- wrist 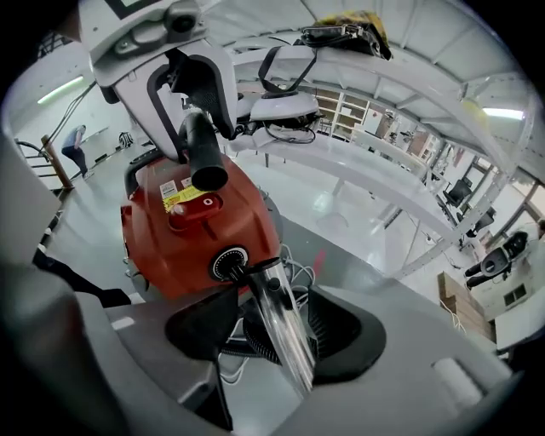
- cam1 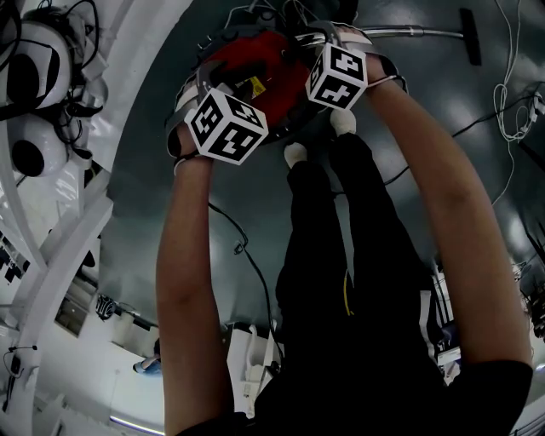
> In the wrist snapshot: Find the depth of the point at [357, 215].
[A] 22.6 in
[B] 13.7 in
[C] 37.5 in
[C] 37.5 in
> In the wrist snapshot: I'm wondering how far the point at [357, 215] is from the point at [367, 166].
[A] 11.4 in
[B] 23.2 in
[B] 23.2 in
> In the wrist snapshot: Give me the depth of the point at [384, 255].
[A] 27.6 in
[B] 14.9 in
[A] 27.6 in
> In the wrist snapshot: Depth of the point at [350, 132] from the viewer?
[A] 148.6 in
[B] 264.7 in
[A] 148.6 in
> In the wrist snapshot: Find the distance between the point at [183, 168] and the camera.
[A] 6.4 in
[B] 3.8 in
[A] 6.4 in
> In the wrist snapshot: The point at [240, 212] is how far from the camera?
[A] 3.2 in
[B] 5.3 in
[B] 5.3 in
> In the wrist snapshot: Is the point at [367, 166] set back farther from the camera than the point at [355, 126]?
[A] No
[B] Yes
[A] No
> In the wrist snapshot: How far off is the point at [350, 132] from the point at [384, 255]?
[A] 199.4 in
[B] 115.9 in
[A] 199.4 in
